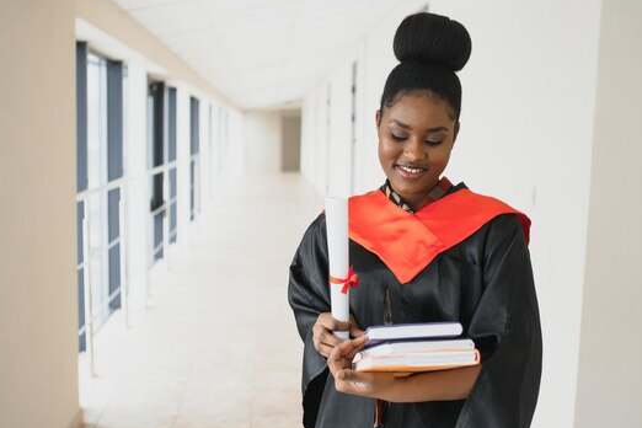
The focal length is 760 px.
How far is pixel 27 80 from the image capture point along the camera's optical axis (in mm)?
2020

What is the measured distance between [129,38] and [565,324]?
2.51m

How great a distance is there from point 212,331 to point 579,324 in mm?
2399

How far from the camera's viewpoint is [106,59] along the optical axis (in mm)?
4250

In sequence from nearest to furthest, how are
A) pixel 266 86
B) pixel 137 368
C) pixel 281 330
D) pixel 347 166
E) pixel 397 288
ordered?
1. pixel 397 288
2. pixel 137 368
3. pixel 281 330
4. pixel 347 166
5. pixel 266 86

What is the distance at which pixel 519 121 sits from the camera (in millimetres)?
2349

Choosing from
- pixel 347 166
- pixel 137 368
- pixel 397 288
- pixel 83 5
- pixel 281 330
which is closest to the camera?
pixel 397 288

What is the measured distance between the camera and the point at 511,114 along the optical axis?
2.45 meters

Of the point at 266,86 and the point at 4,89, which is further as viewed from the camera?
the point at 266,86

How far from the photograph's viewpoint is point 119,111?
4.48 metres

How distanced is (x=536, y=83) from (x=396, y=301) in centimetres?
124

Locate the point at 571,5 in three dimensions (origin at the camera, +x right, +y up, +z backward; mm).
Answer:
(636, 529, -1920)

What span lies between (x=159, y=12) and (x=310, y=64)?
4635mm

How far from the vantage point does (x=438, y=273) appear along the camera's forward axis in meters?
1.14

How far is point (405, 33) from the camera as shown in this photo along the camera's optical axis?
45.4 inches

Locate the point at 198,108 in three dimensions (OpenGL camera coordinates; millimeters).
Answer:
(-1555, 1336, -9688)

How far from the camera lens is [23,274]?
6.60 ft

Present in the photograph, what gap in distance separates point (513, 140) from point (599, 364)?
81cm

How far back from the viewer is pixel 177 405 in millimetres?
2842

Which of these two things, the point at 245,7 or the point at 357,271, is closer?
the point at 357,271

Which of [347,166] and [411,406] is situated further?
[347,166]

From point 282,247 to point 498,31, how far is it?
13.4 feet

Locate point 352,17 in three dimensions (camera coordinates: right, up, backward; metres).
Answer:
(0.21, 1.32, -5.13)
